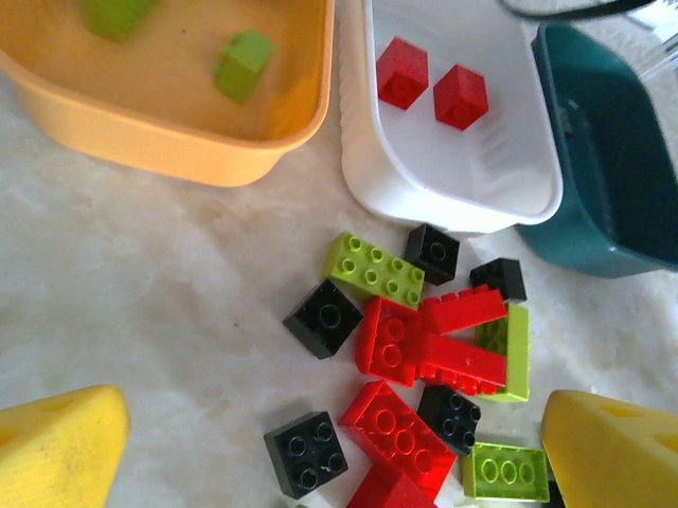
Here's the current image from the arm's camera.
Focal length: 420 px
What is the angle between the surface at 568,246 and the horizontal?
78 degrees
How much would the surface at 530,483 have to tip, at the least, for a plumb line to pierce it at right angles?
4 degrees
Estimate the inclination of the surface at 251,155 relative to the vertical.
14 degrees
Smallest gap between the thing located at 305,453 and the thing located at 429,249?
11.3 centimeters
